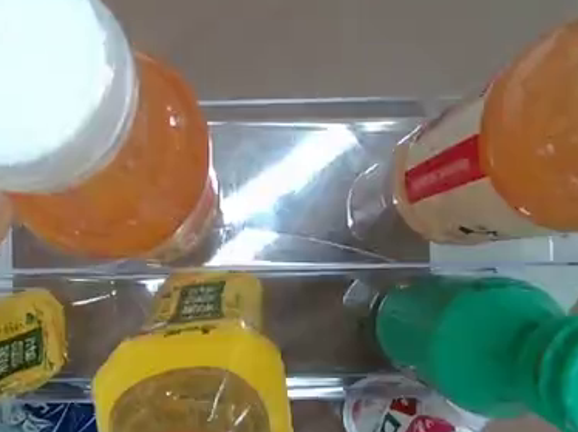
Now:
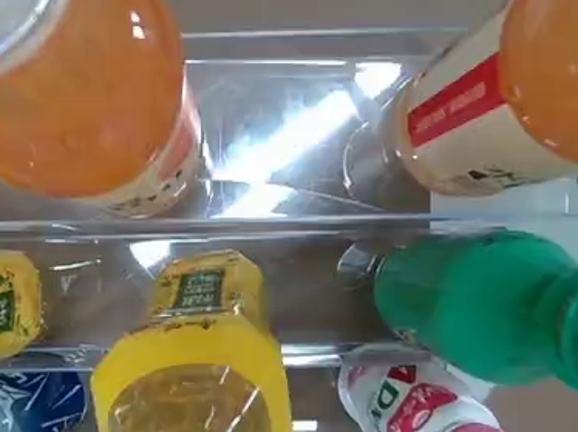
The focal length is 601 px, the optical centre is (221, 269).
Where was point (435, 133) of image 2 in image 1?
[427, 192]
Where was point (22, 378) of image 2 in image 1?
[45, 408]
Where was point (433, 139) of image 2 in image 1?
[426, 198]
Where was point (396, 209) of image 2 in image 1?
[396, 257]
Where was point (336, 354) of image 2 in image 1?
[340, 386]
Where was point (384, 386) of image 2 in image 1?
[386, 417]
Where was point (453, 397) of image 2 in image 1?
[451, 428]
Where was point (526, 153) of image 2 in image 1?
[506, 217]
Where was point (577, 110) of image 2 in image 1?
[545, 186]
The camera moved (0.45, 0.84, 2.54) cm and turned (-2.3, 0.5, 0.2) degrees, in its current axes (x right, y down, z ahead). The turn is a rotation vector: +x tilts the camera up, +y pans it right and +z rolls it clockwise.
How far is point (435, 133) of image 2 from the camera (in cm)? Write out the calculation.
Same point in image 1: (427, 192)
Lens distortion: small
With the camera's turn undone = (427, 192) rotated by (2.3, -0.5, -0.2) degrees = (422, 167)
Parallax in y = 167 − 133 = 34 px
Pixels from centre = 167 − 269 = -102 px
Depth = (focal length × move down − pixels from centre × move ahead) ÷ parallax = (601 × 0.84 − (-102) × 2.54) ÷ 34 = (504.84 − (-259.08)) ÷ 34 = 763.92 ÷ 34 = 22.5 cm
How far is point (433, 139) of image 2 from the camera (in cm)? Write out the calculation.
Same point in image 1: (426, 198)
Lens distortion: small
With the camera's turn undone = (426, 198) rotated by (2.3, -0.5, -0.2) degrees = (421, 173)
Parallax in y = 173 − 139 = 34 px
Pixels from centre = 173 − 269 = -96 px
Depth = (focal length × move down − pixels from centre × move ahead) ÷ parallax = (601 × 0.84 − (-96) × 2.54) ÷ 34 = (504.84 − (-243.84)) ÷ 34 = 748.68 ÷ 34 = 22.0 cm
